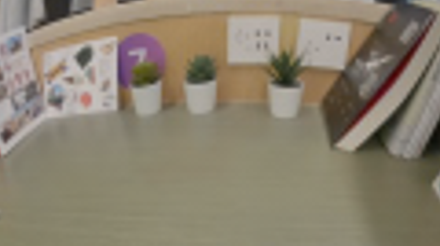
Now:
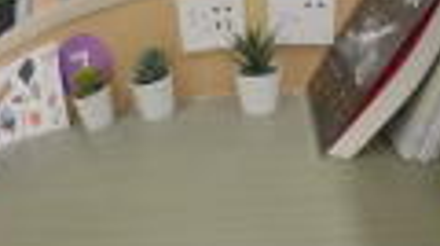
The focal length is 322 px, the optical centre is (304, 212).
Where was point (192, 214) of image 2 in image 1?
[236, 175]
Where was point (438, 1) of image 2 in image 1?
[420, 40]
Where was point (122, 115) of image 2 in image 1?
[169, 107]
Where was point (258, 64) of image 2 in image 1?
[287, 78]
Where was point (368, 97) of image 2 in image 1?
[367, 107]
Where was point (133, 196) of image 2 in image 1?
[187, 161]
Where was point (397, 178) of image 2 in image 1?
[386, 166]
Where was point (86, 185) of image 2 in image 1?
[143, 151]
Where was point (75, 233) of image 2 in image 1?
[136, 181]
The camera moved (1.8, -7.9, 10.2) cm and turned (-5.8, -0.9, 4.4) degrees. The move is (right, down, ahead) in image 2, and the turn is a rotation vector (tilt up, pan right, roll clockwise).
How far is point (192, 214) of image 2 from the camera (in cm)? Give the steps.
Same point in image 1: (236, 175)
Lens distortion: too large to triangulate
Depth ≈ 27.3 cm
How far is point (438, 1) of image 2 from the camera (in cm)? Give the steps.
Same point in image 1: (420, 40)
Lens distortion: too large to triangulate
Depth ≈ 21.1 cm
